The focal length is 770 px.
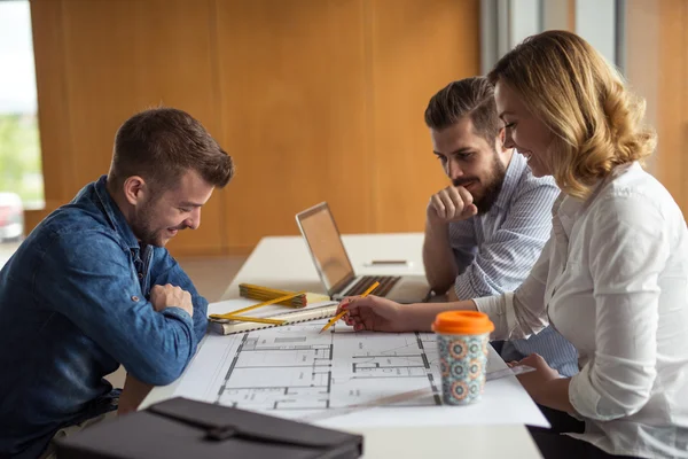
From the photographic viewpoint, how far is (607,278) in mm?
1218

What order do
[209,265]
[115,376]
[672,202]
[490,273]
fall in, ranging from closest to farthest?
1. [672,202]
2. [490,273]
3. [115,376]
4. [209,265]

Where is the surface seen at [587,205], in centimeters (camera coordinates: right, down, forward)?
(43, -4, 136)

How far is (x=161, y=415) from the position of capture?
3.38 ft

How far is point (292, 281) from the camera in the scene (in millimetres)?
2311

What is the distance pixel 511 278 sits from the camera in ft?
6.32

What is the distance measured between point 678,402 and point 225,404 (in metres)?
0.74

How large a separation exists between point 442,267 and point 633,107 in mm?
940

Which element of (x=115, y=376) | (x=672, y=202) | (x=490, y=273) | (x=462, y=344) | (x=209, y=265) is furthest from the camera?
(x=209, y=265)

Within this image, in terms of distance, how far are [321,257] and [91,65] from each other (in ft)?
14.0

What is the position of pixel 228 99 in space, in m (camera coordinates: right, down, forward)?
(-0.87, -0.98, 5.79)

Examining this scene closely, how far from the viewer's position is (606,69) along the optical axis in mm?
1346

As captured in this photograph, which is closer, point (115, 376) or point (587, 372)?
point (587, 372)

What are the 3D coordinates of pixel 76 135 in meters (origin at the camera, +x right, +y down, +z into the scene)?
(-2.04, -0.71, 5.86)

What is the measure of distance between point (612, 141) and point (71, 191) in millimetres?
5256

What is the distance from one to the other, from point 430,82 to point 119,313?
4.68 m

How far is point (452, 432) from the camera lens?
1055 millimetres

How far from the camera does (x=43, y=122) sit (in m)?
5.86

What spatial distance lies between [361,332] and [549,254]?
1.37ft

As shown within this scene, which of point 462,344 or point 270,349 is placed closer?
point 462,344

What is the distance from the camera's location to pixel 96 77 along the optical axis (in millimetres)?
5797

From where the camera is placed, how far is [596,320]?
49.2 inches

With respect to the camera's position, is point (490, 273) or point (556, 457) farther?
point (490, 273)
